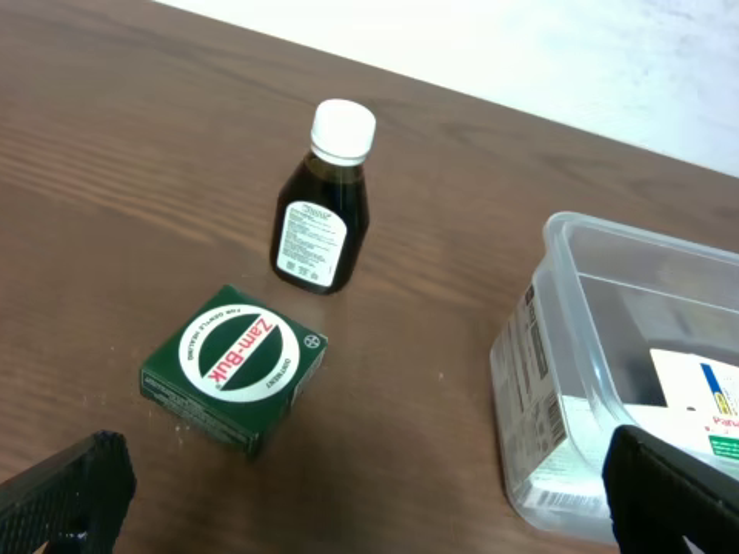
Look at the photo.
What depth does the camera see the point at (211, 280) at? About 294 millimetres.
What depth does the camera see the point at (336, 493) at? About 228 millimetres.
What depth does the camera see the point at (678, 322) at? About 297 millimetres.
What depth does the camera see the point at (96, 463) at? About 83 millimetres.
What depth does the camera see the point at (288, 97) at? About 472 millimetres.
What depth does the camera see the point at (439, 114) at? About 526 millimetres.
